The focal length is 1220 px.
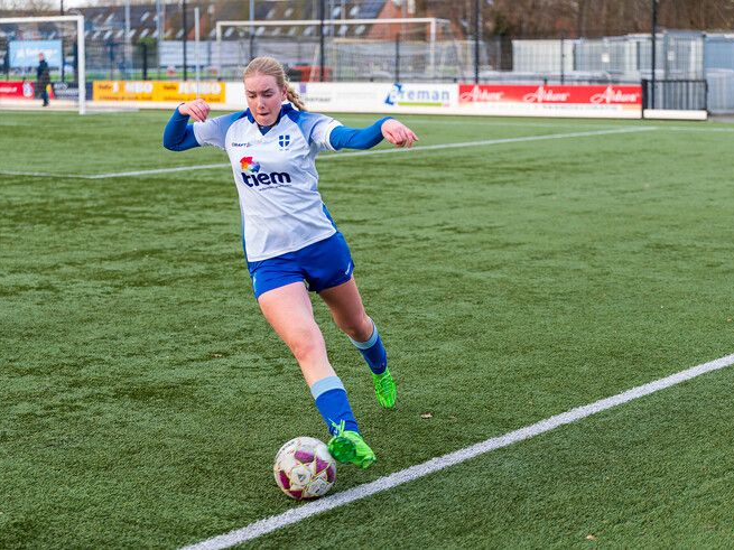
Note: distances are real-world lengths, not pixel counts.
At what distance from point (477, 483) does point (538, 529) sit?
0.56 m

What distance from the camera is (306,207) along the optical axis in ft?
17.6

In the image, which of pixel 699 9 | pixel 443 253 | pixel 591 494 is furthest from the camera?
pixel 699 9

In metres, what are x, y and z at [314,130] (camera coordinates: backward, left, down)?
(-5.39, 0.23, -0.64)

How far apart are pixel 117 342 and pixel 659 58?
31.5 meters

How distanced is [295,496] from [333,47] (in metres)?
39.5

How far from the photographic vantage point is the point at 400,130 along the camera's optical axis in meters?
4.98

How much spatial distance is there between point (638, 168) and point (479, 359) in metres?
12.2

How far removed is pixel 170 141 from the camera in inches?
227

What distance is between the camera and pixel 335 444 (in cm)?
480

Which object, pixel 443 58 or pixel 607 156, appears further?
pixel 443 58

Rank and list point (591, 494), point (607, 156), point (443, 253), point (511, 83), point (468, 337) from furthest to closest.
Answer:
point (511, 83)
point (607, 156)
point (443, 253)
point (468, 337)
point (591, 494)

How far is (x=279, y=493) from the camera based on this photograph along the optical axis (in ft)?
15.9

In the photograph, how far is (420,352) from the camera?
24.1 feet

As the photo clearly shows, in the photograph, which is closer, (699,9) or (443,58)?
(443,58)

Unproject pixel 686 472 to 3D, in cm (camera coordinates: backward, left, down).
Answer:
(-496, -130, 80)

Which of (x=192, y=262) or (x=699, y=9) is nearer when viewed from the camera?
(x=192, y=262)

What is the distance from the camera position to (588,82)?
123 ft

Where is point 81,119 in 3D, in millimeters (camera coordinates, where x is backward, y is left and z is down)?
(-33329, 7804, -4254)

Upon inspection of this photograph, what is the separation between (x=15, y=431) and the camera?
18.6ft

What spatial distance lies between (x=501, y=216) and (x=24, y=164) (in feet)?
32.0

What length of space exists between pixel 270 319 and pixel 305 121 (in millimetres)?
912

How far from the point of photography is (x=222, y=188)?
16403 mm
